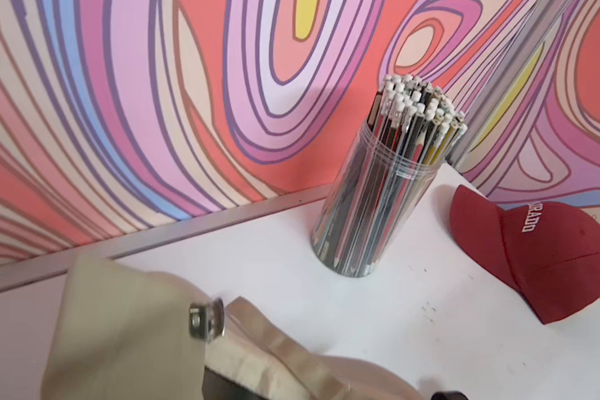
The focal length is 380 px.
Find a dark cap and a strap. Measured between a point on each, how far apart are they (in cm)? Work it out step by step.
Dark cap: pixel (539, 245), depth ≈ 49.8 cm
Strap: pixel (299, 360), depth ≈ 25.4 cm
Offset across the image ≈ 30.8 cm
Depth offset = 49.8 - 25.4 = 24.4 cm
Distance = √(offset across the image² + depth offset²) = √(30.8² + 24.4²) = 39.3 cm
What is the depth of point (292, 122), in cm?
43.0
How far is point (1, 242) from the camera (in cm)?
30.2
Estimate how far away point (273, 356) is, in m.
0.250
